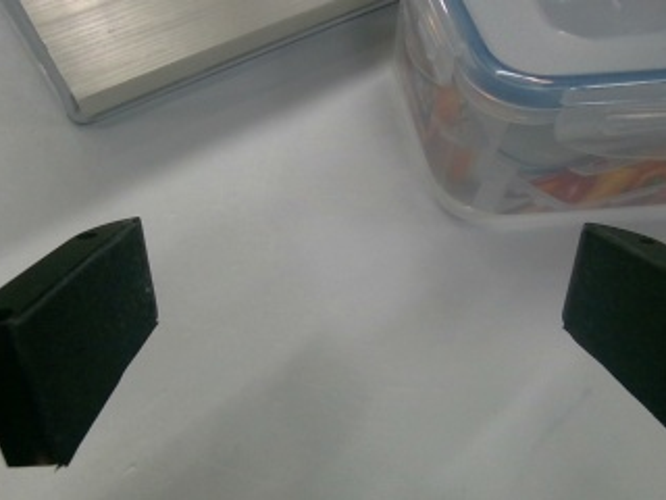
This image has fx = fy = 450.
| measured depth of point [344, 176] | 7in |
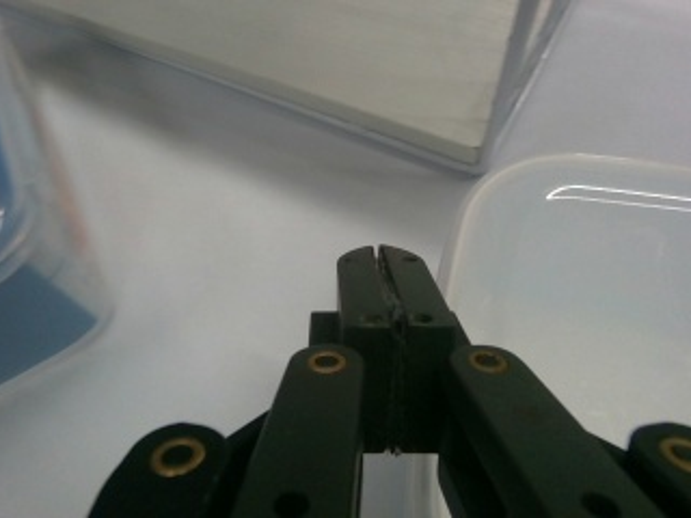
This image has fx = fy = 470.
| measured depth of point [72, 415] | 6in |
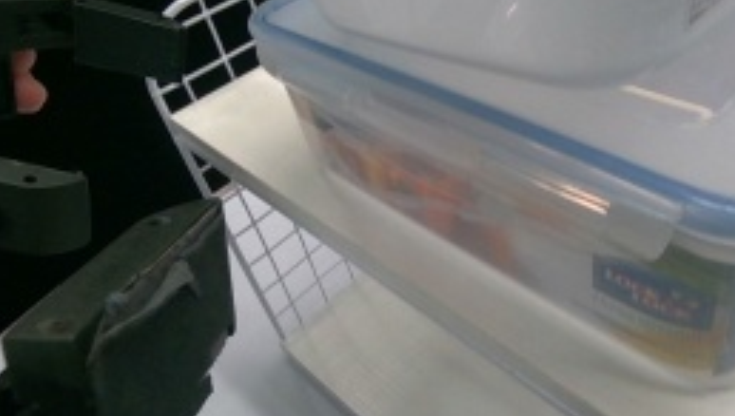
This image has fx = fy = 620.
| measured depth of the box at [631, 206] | 5in |
